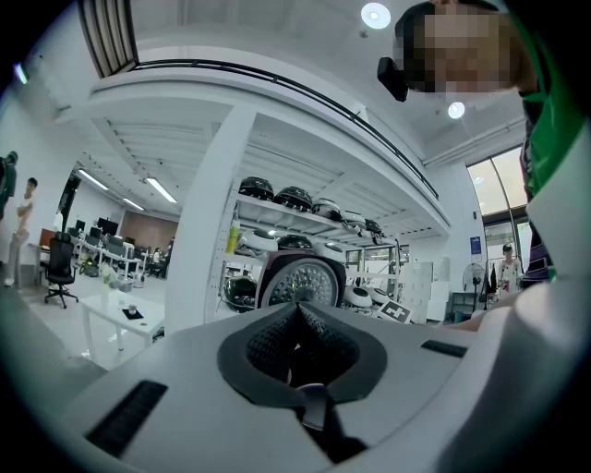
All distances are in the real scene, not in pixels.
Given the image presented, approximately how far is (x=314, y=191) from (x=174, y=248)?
2496 millimetres

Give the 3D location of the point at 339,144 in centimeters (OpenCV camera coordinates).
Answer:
(46.1, -95.7, 129.0)

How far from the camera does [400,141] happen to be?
9.928 ft

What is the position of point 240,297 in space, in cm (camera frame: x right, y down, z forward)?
(-41.5, 46.7, 96.8)

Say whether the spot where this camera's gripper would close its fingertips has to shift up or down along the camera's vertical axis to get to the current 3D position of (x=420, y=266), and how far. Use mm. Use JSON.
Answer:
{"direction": "down", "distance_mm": 902}

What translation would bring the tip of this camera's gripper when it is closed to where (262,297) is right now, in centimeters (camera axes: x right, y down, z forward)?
(-8.0, 8.5, 17.8)

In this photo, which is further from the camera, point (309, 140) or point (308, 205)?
point (309, 140)

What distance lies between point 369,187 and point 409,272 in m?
3.373

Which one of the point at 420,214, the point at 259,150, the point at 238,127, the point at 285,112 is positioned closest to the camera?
the point at 238,127

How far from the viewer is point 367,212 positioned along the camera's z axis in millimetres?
3223

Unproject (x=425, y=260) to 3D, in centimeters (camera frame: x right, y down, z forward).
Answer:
(405.7, 77.8, 342.7)

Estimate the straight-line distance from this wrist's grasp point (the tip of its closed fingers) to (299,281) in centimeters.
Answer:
24.2

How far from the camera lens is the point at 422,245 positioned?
3.657 metres

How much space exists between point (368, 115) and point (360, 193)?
7.018 ft

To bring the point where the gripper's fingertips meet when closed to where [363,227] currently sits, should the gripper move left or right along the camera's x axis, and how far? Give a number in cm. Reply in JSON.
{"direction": "right", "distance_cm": 68.4}

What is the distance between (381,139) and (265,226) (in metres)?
2.740

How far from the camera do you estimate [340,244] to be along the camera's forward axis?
2.065 metres

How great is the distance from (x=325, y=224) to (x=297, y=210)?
0.965 feet

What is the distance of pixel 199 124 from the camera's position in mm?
1281

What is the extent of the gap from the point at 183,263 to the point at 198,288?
0.170 m

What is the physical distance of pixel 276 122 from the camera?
107.8cm

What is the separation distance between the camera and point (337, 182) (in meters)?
2.198

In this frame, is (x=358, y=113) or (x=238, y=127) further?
(x=358, y=113)

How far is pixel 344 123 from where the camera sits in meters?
1.265

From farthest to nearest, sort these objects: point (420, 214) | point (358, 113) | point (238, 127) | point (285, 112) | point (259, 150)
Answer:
point (358, 113) > point (420, 214) > point (259, 150) > point (285, 112) > point (238, 127)

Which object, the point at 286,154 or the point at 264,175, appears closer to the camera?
the point at 286,154

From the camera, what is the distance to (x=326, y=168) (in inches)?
79.09
